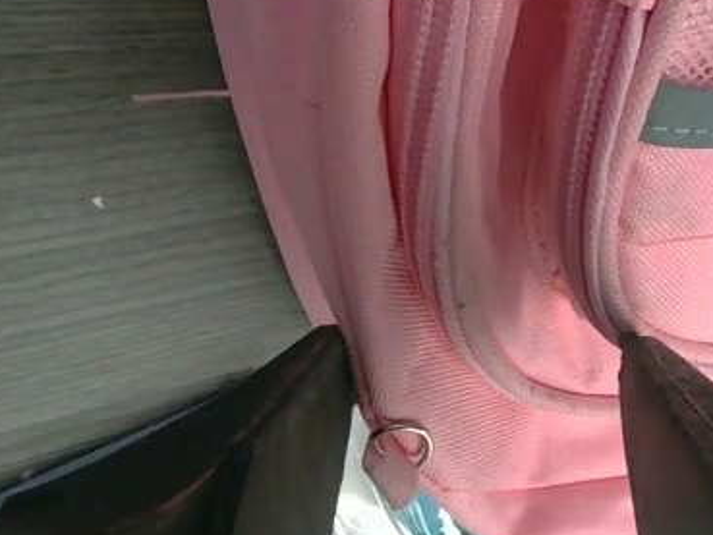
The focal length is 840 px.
How far off is the point at column 261, row 33 from the point at column 507, row 242 in centimetres? Round it. -> 5 cm
The point at column 371, row 508 or the point at column 507, row 242, which one's closer? -> The point at column 507, row 242
What distance separates the point at column 261, row 33 from the camera in centimetres? Round it. -> 13 cm
How far would I have to move to get from the point at column 700, row 194 to the point at column 72, row 400 in a straight line in centimetres? Round it. -> 16 cm
Tell me the distance between the camera and the point at column 198, row 472. (in centimetres) Round it. -> 8 cm
